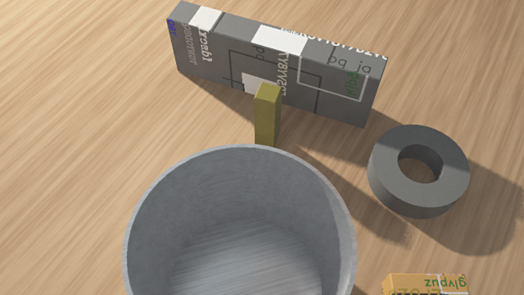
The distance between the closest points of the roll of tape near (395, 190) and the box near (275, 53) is 18 millimetres.
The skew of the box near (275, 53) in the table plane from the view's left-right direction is 22°.
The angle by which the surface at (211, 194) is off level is 86°.
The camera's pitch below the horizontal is 57°.
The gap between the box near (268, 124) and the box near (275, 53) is 28 millimetres.
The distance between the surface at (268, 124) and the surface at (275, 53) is 51 millimetres.
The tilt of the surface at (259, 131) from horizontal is 90°.
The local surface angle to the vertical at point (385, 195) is 0°.
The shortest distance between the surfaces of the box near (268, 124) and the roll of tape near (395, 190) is 70 millimetres.
